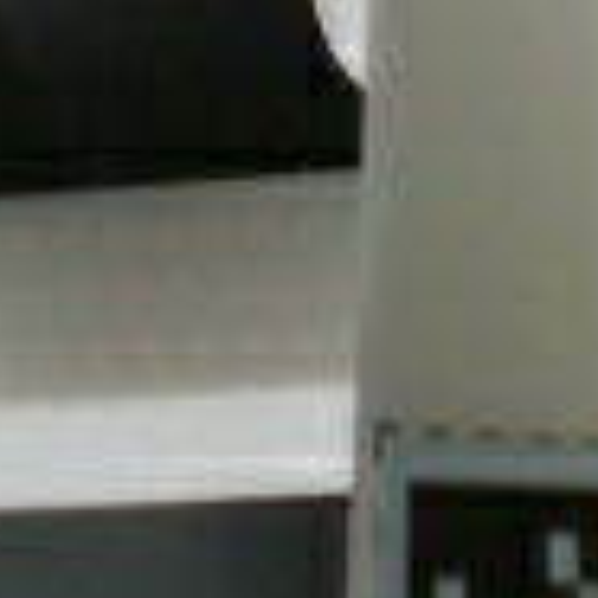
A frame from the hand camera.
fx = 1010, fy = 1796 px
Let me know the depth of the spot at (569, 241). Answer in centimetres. Somewhere near 9.5 centimetres.
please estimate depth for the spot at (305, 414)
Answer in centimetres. It's about 19.0 centimetres away.
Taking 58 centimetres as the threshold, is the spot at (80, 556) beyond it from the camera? no
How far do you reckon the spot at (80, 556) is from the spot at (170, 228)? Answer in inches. Around 3.9 inches.
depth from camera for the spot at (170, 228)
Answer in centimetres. About 20.8 centimetres from the camera.
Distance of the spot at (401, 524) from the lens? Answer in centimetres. Around 8.9 centimetres.
